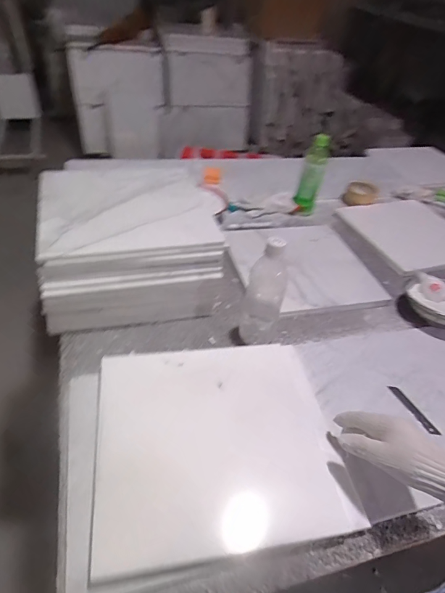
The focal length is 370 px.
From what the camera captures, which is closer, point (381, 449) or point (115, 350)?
point (381, 449)

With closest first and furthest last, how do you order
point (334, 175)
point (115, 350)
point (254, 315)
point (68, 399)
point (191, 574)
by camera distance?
point (191, 574), point (68, 399), point (115, 350), point (254, 315), point (334, 175)

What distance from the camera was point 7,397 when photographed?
1.202m

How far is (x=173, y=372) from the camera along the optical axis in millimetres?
594

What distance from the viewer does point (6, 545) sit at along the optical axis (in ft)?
3.304

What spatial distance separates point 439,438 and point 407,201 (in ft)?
2.647

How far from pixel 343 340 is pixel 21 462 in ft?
3.529

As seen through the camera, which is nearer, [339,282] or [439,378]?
[439,378]

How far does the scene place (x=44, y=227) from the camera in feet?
2.029

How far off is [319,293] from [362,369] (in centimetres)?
19.5

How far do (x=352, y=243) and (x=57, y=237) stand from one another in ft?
2.273

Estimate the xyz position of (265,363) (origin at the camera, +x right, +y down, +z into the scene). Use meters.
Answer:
(0.071, 0.113, 0.614)

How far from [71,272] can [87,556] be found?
15.57 inches

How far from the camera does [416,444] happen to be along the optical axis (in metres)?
0.419

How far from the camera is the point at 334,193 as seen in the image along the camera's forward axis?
1463 millimetres

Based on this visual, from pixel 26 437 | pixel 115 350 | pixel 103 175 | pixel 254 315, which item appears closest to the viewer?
pixel 115 350

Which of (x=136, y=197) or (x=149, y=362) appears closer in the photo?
(x=149, y=362)

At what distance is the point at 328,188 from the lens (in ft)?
4.743

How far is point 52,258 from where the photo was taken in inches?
22.72

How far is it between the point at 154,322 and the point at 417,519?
51.4 centimetres

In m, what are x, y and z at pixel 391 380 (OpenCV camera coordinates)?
(0.294, 0.146, 0.641)

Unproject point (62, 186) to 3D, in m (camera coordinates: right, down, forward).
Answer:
(-0.296, -0.202, 0.696)

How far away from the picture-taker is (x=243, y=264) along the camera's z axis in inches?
33.18
